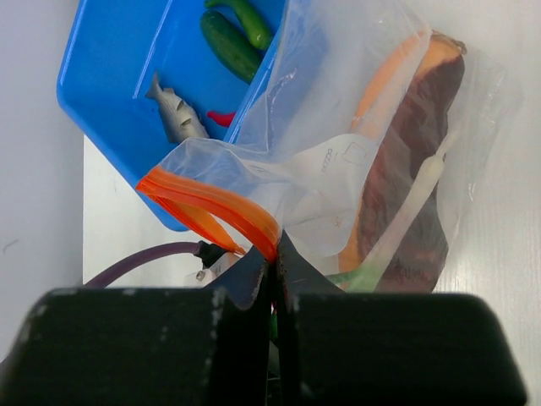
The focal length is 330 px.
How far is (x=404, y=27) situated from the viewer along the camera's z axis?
340 mm

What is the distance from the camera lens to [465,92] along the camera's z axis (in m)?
0.33

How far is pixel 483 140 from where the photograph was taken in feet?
1.06

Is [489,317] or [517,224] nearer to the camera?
[489,317]

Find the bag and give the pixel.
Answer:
[338, 127]

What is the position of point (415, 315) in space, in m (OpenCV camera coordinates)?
(0.015, 0.012, 0.033)

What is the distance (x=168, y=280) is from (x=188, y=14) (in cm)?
44.8

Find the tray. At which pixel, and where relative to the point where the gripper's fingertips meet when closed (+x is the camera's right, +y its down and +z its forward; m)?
(110, 76), offset (-0.275, -0.222, 0.412)

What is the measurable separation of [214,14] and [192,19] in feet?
0.27

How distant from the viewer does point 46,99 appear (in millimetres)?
712

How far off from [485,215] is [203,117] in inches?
15.87

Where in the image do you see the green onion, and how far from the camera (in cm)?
[416,201], 32.3 cm

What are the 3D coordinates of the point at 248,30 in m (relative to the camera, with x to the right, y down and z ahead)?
(-0.034, -0.228, 0.454)

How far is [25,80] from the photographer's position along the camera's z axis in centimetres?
68.0

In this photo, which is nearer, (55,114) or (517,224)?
(517,224)

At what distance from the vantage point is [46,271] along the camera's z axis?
715 mm

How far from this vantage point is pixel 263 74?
316 mm

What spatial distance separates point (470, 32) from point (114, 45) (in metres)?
0.51

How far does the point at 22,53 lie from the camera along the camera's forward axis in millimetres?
675

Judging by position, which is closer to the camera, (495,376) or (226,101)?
(495,376)
